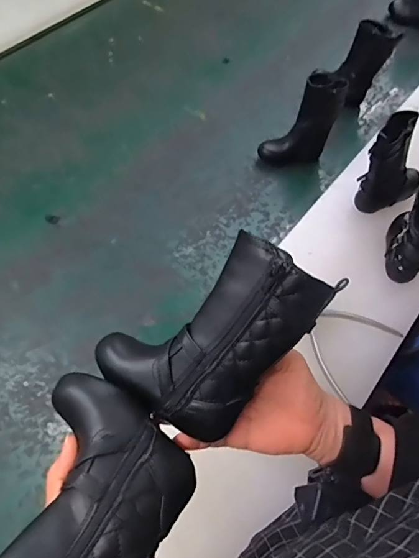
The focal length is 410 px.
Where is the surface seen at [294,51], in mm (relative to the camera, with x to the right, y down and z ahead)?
(222, -591, 1071)

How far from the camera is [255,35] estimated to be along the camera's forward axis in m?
1.127

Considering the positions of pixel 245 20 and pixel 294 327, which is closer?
pixel 294 327

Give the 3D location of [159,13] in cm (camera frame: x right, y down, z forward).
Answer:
(-14.2, -75.2, 117.0)

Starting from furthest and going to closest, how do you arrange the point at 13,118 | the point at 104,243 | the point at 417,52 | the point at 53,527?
the point at 417,52 > the point at 13,118 > the point at 104,243 > the point at 53,527

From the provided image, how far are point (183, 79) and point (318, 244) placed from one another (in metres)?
0.580

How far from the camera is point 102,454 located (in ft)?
0.962

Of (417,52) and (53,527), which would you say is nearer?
(53,527)

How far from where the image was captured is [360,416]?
0.371 m

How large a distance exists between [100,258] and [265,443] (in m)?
0.489

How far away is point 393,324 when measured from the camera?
2.120ft

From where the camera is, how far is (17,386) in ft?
2.057

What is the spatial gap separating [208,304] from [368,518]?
196 millimetres

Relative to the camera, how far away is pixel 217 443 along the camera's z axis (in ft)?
1.207

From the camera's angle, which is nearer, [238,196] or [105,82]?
[238,196]

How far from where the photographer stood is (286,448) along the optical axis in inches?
14.28

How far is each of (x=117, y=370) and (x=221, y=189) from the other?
55.5 centimetres

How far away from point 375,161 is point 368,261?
182mm

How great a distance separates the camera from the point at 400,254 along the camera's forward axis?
0.628m

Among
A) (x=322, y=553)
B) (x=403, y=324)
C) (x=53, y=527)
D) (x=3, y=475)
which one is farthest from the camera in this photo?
(x=403, y=324)

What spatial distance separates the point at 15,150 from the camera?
0.886 meters

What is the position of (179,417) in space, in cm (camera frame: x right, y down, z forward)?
(-2.5, 11.3, 33.7)

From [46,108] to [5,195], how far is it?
0.857ft
